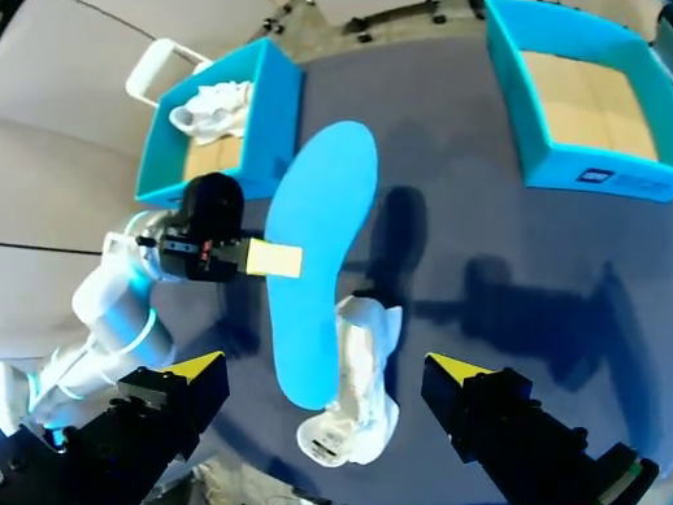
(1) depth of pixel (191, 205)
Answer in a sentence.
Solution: The camera sees pixel (191, 205) at a depth of 236 millimeters.
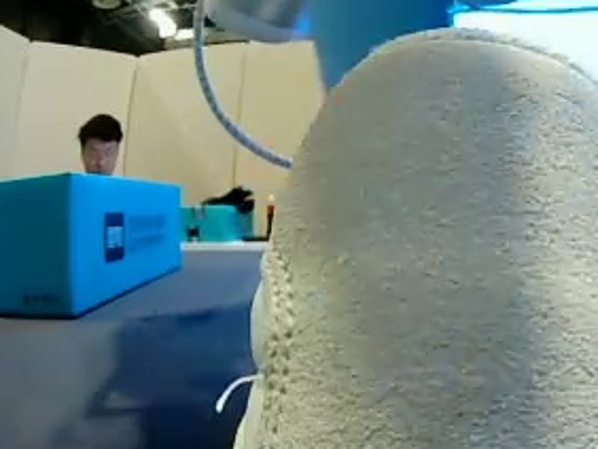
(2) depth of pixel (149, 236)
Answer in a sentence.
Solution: The camera sees pixel (149, 236) at a depth of 625 millimeters.
